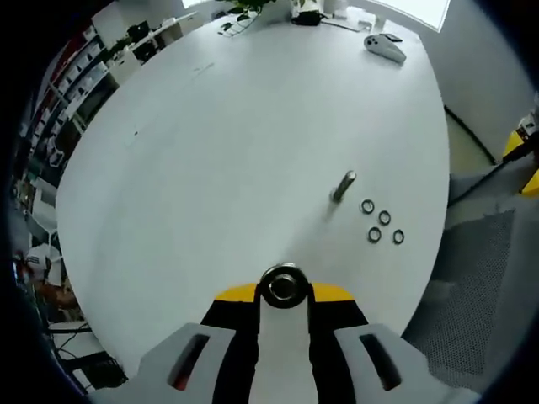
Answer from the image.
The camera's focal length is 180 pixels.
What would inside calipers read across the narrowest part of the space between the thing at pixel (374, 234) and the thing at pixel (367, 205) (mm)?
approximately 17 millimetres
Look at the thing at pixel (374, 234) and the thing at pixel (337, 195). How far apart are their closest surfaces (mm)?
approximately 49 millimetres
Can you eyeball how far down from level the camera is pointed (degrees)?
approximately 71 degrees
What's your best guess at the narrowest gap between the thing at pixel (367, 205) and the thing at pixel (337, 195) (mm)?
approximately 27 millimetres
